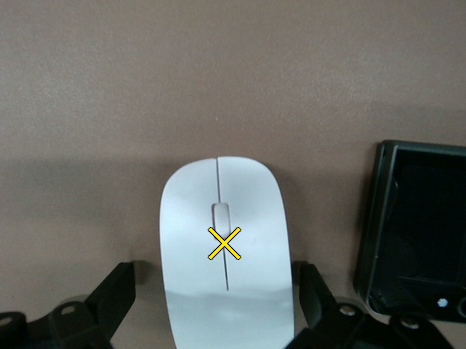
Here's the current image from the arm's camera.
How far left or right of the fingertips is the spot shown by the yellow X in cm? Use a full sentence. The arm's lateral step to align the jaws with the spot shown by the yellow X is 0.6 centimetres right.
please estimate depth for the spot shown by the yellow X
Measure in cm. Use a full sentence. From the lens, the spot shown by the yellow X is about 12.4 centimetres away.
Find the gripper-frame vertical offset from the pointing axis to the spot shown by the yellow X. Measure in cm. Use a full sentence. From the hand camera's perspective, the spot shown by the yellow X is offset from the gripper centerline by 3.6 centimetres up.
